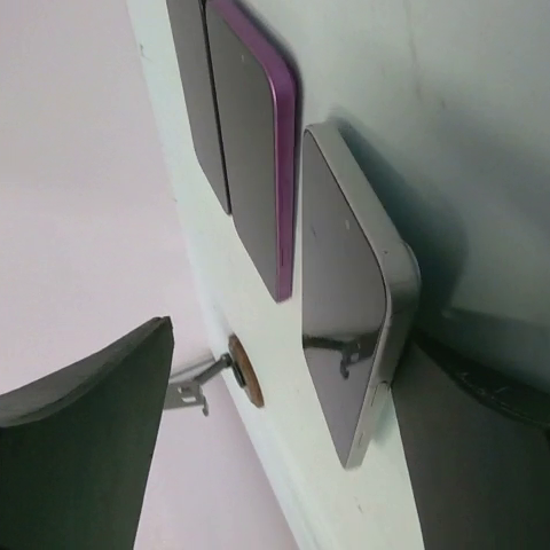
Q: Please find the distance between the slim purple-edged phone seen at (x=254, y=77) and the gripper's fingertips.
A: ~8.8 centimetres
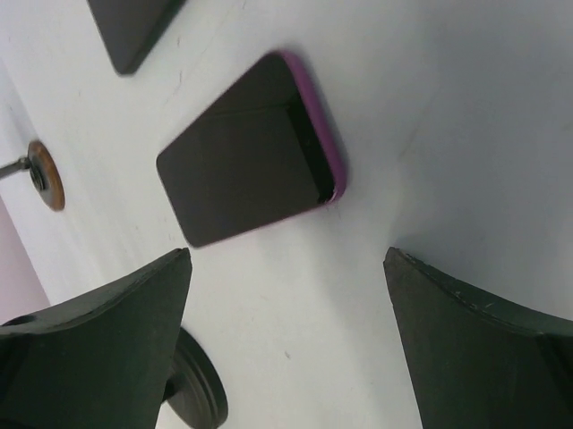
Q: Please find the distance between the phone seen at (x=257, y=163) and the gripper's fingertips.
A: ~5.2 centimetres
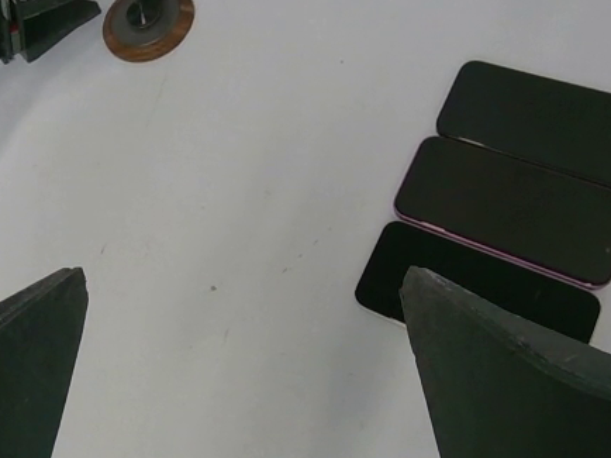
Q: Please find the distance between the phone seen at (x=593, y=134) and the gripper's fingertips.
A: ~33.9 centimetres
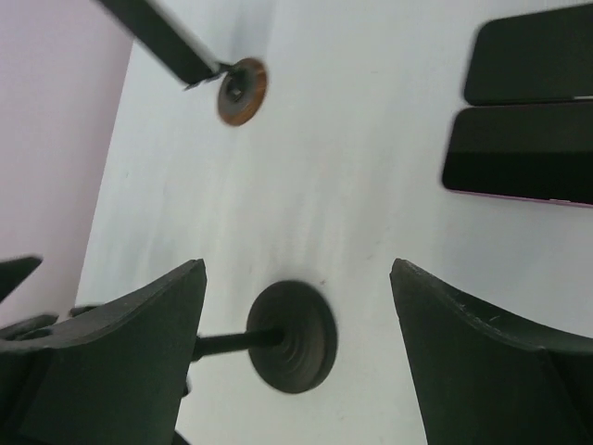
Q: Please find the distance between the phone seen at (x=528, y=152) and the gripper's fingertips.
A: ~21.1 centimetres
